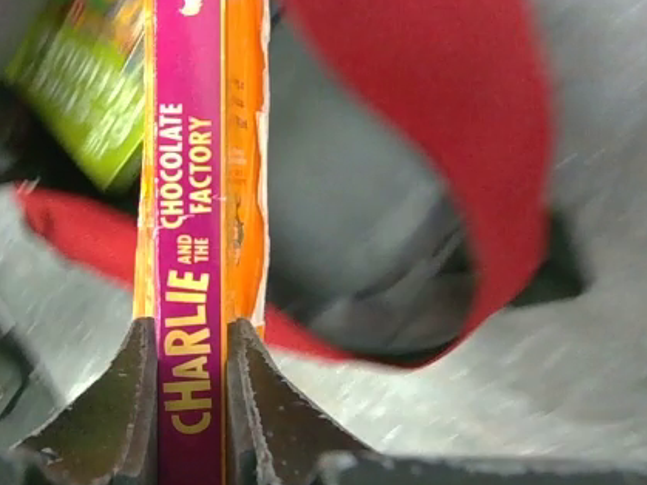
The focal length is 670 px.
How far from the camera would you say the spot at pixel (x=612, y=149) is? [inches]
About 13.8 inches

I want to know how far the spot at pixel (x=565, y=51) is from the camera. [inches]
About 14.4 inches

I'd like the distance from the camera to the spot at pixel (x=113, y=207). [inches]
About 16.5 inches

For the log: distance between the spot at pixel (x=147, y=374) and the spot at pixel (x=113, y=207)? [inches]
About 13.3 inches

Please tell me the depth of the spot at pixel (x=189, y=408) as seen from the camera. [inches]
About 3.6 inches

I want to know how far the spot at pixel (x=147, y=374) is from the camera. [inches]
About 4.1 inches

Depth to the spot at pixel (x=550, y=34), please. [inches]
About 14.6 inches

